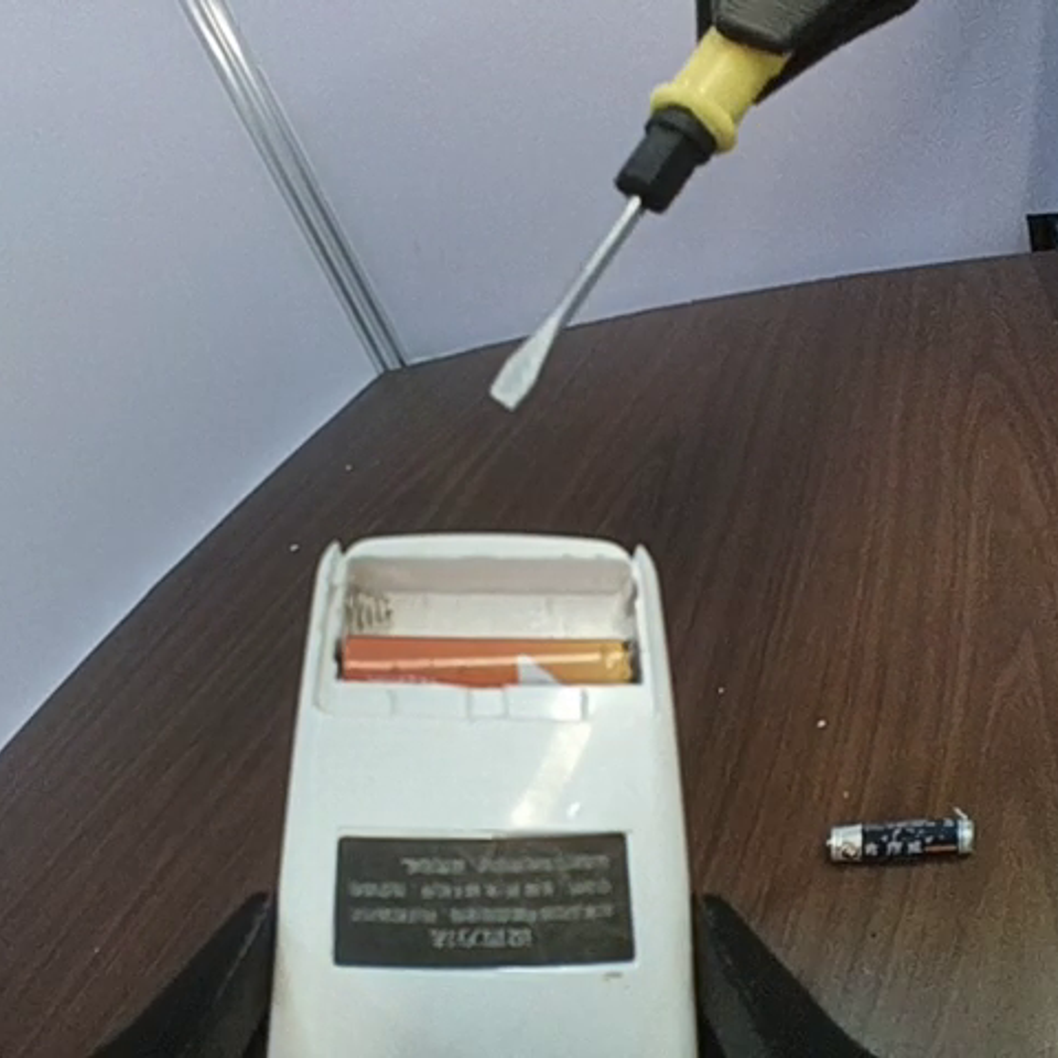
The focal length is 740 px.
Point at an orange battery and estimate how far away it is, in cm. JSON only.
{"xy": [395, 660], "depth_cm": 10.8}
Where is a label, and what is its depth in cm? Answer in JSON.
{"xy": [419, 902], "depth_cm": 8.4}
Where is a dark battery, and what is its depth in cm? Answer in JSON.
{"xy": [909, 838], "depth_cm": 17.2}
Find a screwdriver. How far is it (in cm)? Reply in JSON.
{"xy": [761, 42], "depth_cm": 11.3}
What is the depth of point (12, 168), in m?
0.521
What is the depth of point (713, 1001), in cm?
7.6
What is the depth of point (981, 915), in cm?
14.9
